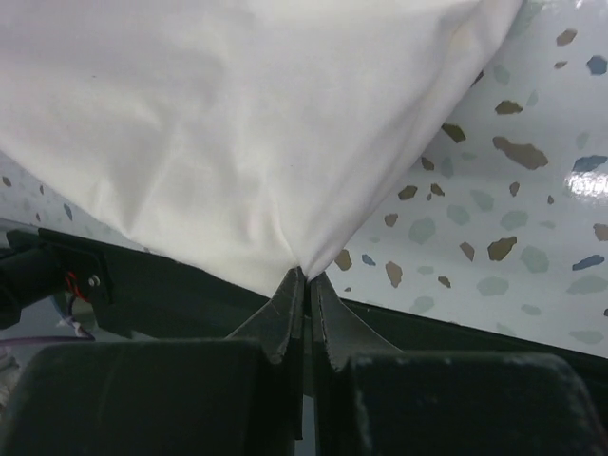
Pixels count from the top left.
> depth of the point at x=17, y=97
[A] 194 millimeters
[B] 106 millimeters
[A]
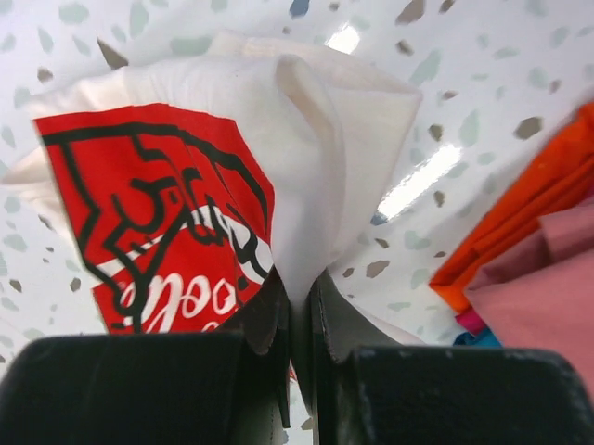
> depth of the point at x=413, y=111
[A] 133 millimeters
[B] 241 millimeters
[B]
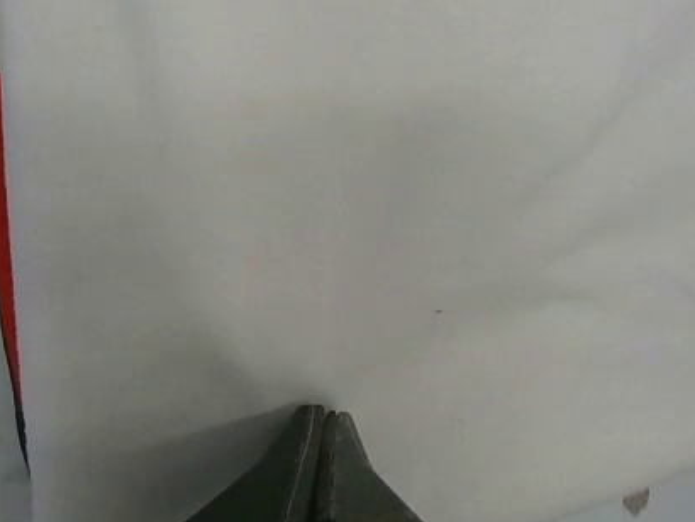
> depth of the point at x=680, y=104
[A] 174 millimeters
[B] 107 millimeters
[A]
